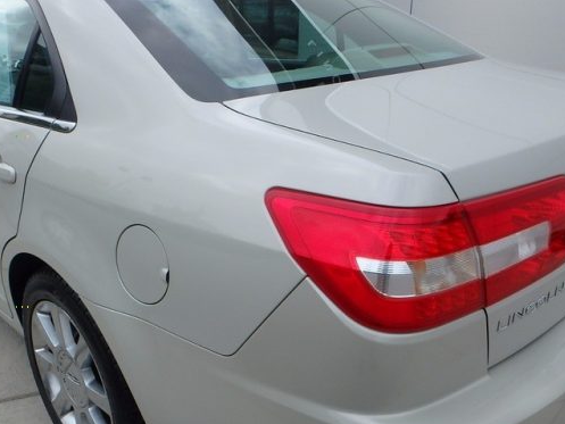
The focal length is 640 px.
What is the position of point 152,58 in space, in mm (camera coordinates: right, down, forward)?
(-359, -422, 1782)

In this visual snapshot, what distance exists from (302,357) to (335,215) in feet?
0.97

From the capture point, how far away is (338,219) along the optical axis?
50.5 inches

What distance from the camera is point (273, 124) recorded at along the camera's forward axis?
152cm

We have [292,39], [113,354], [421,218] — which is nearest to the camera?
[421,218]

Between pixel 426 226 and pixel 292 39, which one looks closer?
pixel 426 226

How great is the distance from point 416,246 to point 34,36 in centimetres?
154

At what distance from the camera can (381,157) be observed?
133 cm

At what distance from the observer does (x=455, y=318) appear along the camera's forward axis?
1296mm

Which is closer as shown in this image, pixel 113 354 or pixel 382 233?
pixel 382 233

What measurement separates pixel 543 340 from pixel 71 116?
1418mm

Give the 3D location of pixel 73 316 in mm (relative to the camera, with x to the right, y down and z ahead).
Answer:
(-629, 314, 1885)

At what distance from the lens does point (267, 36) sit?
6.80ft

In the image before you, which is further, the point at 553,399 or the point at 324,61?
the point at 324,61

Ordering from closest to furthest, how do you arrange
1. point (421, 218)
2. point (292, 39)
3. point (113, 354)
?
point (421, 218) < point (113, 354) < point (292, 39)

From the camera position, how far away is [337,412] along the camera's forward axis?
1.29 meters

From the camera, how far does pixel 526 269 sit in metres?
1.42

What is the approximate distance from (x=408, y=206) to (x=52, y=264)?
3.72ft

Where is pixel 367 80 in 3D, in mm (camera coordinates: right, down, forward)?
(251, -389, 1952)

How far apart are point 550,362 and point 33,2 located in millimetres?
1918

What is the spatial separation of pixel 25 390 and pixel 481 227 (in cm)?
212

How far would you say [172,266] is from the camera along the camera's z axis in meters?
1.48

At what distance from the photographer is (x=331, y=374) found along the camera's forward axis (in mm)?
1273
